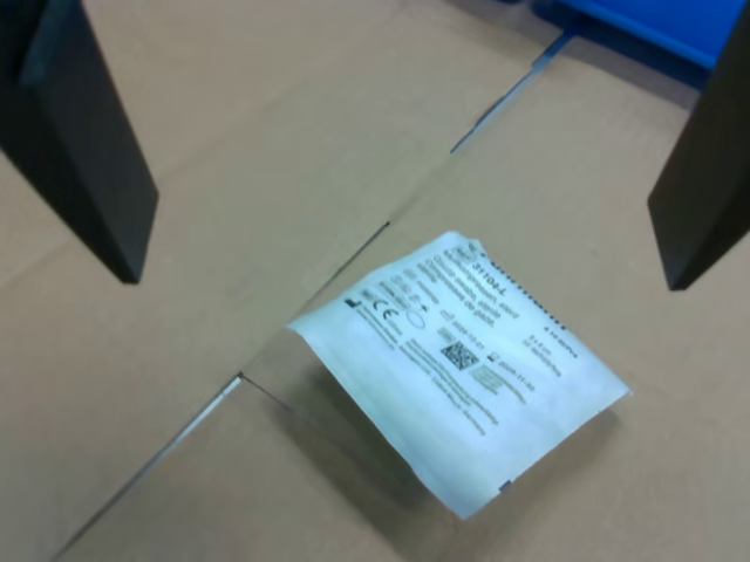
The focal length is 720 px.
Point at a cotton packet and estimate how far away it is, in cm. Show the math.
Location: (463, 364)
Opposite edges: (382, 268), (542, 455)
Size in pixels = sqrt((542 - 382)**2 + (455 - 268)**2) = 246 px
True size ~ 6.8 cm
Distance = focal length * true size / size in pixels = 720 * 6.8 / 246 = 19.9 cm
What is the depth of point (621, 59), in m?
0.354
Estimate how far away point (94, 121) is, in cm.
9.6
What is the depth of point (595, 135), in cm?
31.4
